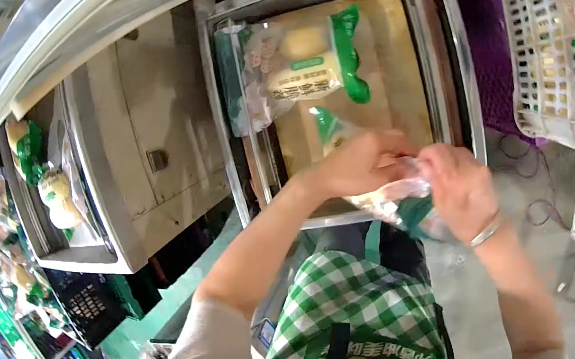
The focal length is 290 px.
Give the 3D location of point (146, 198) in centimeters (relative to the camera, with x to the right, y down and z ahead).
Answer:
(-23.4, 3.5, 44.4)

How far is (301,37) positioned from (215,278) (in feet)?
1.324

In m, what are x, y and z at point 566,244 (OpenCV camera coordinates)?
(1.364, 0.382, 0.933)

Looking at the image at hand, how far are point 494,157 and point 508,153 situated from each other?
87 millimetres

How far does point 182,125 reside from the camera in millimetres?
569

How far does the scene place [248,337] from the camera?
309 millimetres

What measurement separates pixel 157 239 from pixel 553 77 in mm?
648

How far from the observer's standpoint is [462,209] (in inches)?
9.98

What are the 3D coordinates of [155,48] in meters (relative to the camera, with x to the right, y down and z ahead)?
(-0.277, -0.254, 0.506)

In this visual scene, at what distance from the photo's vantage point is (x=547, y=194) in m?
0.895

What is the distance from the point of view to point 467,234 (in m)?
0.259

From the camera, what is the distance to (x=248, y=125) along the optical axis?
50.4cm

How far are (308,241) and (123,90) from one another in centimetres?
93.5

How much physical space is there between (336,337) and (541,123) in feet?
1.543

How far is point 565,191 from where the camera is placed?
34.69 inches

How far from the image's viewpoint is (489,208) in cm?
24.9

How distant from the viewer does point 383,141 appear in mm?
312
